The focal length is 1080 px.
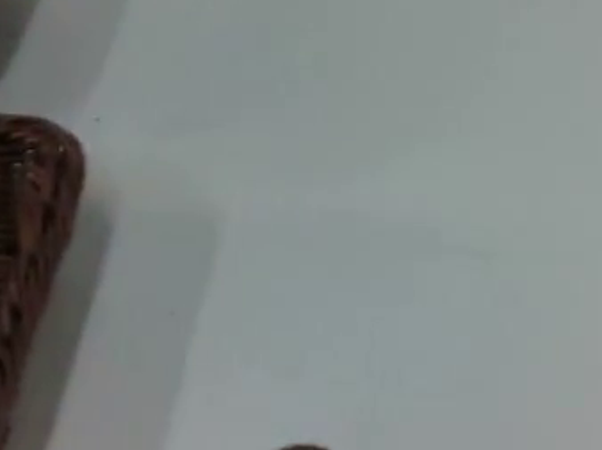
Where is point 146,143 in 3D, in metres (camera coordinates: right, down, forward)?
(-0.078, -0.042, 0.561)

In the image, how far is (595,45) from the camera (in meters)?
0.579

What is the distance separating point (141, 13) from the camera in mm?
631

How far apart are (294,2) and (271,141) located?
11.3 centimetres

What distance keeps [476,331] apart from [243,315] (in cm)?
10.3

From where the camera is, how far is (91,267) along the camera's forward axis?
510 mm

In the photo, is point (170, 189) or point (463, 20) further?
point (463, 20)

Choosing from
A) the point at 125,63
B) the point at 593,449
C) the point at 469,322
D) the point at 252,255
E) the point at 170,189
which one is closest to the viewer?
the point at 593,449

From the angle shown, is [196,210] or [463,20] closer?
[196,210]

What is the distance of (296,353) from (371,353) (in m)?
0.032

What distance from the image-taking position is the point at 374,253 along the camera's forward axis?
499mm

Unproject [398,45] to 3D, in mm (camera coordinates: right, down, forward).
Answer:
(53, -99, 594)

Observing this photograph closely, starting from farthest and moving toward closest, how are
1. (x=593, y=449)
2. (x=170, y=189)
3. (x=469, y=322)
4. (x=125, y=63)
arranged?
(x=125, y=63)
(x=170, y=189)
(x=469, y=322)
(x=593, y=449)

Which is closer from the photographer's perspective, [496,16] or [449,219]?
[449,219]

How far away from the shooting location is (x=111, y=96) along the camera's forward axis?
0.586m

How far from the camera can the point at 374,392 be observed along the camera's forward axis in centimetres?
45.1

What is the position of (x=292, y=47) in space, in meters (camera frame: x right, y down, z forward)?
(-0.004, -0.099, 0.601)

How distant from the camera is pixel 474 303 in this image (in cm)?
47.5

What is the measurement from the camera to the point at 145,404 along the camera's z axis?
458 millimetres

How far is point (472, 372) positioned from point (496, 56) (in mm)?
204

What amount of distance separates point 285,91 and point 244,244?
0.107 metres

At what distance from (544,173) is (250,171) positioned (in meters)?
0.145

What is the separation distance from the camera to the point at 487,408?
440 millimetres
